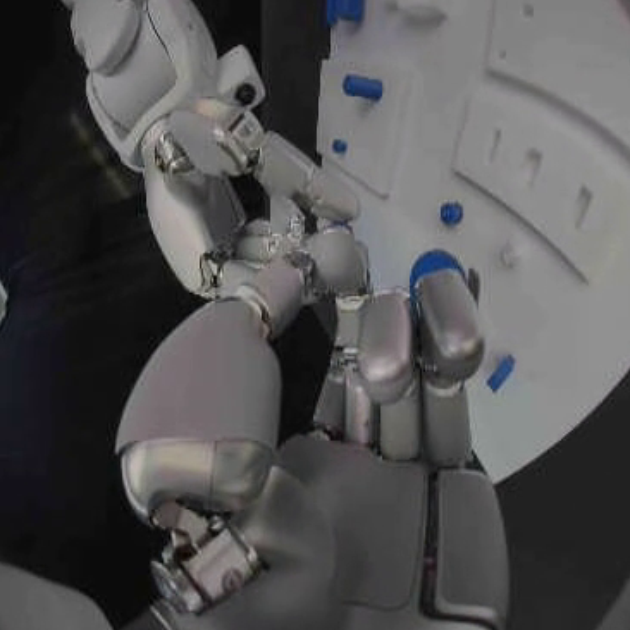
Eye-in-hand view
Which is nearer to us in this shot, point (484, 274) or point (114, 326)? point (484, 274)
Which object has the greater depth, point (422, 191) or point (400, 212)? point (400, 212)
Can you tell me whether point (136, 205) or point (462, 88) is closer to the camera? point (462, 88)
